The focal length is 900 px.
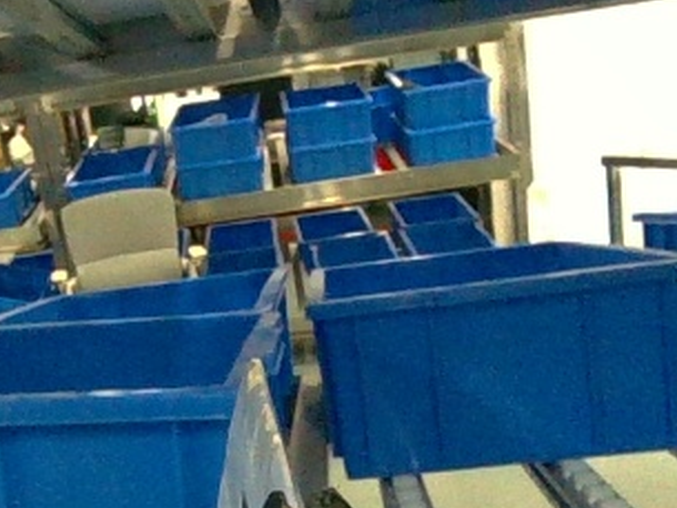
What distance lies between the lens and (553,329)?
80.9 centimetres

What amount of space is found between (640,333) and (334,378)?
0.269 meters

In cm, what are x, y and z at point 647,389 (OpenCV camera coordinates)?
(27.1, 12.2, 82.5)

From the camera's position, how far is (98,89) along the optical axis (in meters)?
1.098

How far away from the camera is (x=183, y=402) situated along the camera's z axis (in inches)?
17.58

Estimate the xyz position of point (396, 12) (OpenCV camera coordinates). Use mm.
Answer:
(65, -284, 1097)

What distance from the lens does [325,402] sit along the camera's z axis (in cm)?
82.5

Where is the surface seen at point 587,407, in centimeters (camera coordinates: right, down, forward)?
(21.9, 13.7, 82.0)

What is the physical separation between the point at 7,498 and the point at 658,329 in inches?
22.97

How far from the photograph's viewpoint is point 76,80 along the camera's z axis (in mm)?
1092

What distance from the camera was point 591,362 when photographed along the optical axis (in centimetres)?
81.6

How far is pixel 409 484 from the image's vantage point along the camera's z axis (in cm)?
78.7

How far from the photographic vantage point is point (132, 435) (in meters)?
0.459

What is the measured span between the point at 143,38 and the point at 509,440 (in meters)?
0.629

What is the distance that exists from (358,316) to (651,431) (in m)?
0.282

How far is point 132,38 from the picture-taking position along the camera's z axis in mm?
1072

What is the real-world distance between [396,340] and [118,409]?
388mm

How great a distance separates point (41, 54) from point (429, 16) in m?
0.467
